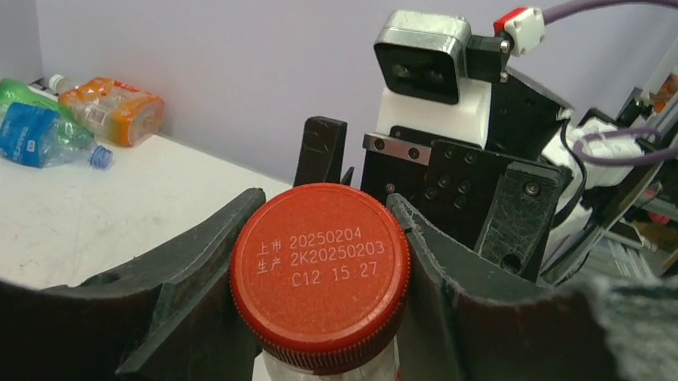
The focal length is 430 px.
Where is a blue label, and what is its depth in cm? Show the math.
Location: (29, 120)
Edges: (16, 162), (34, 107)
Size in pixels = sqrt((34 - 16)**2 + (162 - 107)**2) = 58 px
Physical size ~ 8.7 cm
Distance from the camera = focal length * physical size / size in pixels = 430 * 8.7 / 58 = 64.5 cm
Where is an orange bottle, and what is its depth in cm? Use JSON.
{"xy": [114, 109], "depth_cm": 71.9}
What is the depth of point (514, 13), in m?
0.210
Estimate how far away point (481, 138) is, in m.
0.218
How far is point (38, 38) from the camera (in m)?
0.804
